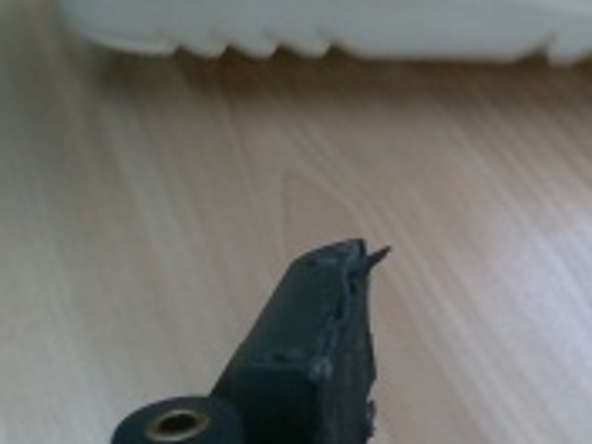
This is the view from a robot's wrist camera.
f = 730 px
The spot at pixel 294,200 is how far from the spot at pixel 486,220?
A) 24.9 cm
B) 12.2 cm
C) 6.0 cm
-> C) 6.0 cm
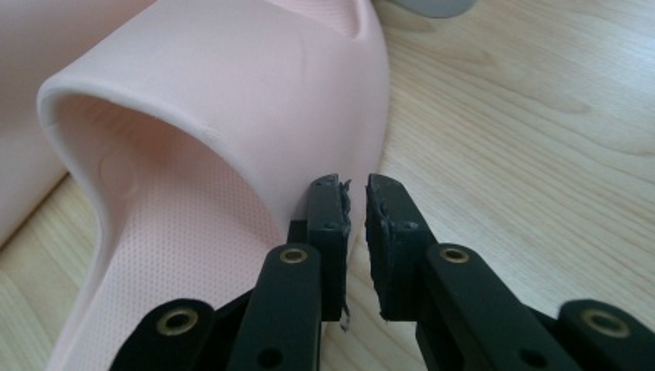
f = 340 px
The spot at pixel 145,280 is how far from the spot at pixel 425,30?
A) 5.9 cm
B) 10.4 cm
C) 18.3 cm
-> C) 18.3 cm
